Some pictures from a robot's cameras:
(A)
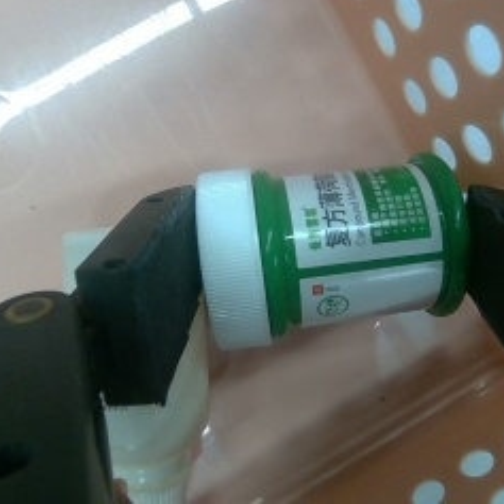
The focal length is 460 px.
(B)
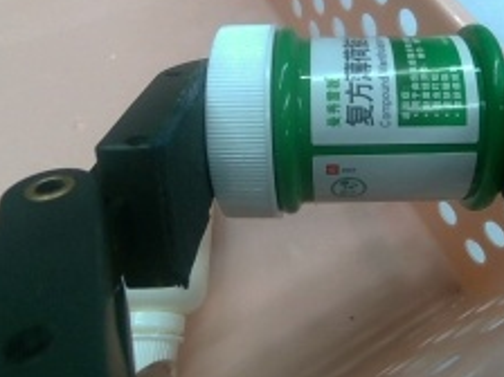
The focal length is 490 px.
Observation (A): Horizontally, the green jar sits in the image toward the right.
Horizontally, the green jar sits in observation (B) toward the right.
